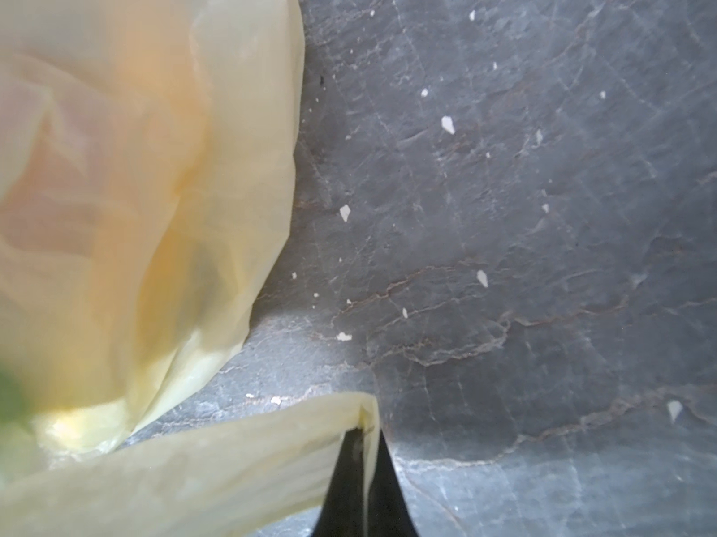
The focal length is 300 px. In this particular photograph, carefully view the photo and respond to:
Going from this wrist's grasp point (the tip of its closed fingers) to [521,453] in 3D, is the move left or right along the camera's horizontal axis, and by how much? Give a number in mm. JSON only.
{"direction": "right", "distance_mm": 61}

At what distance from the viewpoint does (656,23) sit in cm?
10.1

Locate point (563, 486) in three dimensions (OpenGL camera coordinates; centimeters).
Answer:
(7.8, -7.8, -11.2)

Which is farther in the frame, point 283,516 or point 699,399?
point 283,516

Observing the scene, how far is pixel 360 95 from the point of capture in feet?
0.393

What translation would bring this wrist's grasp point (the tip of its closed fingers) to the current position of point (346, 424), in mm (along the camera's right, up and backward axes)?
(-7, -10, -29)

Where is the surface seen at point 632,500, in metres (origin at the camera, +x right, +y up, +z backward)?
(0.102, -0.081, -0.108)

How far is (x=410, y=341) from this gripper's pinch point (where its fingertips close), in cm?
3.9

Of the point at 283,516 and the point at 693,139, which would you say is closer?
the point at 693,139

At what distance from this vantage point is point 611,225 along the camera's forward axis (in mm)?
106

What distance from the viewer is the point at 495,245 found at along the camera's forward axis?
113 millimetres

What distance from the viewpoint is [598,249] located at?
0.351ft

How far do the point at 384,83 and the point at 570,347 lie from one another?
0.389 feet

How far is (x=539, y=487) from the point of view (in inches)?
4.46

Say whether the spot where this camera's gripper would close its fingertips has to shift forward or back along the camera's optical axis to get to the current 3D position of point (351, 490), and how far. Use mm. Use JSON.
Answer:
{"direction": "back", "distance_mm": 28}

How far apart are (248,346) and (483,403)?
0.099 meters

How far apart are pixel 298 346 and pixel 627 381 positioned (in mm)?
126

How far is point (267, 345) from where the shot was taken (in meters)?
0.130

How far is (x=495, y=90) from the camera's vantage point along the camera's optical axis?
0.364 ft

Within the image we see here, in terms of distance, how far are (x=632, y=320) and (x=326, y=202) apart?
12.2 centimetres

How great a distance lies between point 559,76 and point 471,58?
1.26 inches

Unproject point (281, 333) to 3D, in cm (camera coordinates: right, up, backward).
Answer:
(-3.2, -2.6, -12.9)

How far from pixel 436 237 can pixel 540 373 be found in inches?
2.46

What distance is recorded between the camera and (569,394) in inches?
4.34
